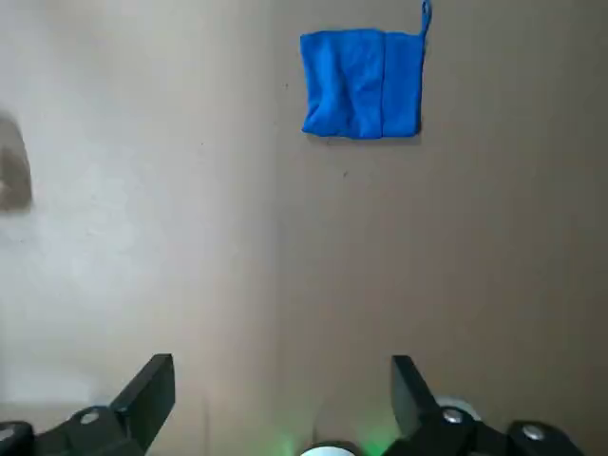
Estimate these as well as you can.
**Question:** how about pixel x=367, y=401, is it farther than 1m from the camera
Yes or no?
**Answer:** no

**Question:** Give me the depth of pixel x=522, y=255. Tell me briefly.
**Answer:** Looks like 0.594m.

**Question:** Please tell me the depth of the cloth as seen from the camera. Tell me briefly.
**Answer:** Maybe 0.529m.

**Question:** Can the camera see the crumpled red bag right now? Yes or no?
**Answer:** no

